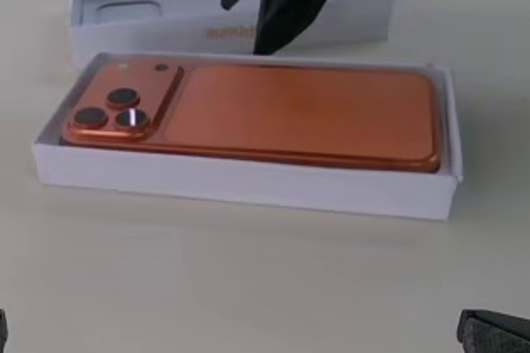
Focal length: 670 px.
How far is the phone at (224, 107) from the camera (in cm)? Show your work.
Physical size ≈ 15.6 cm
Edge pixels: (78, 98), (438, 122)
Size in pixels = √((438 - 78)² + (122 - 98)²) = 361 px
Distance from the camera = focal length · physical size / size in pixels = 670 · 15.6 / 361 = 29.0 cm
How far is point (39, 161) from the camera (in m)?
0.290
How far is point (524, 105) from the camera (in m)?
0.314
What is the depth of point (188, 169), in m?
0.272
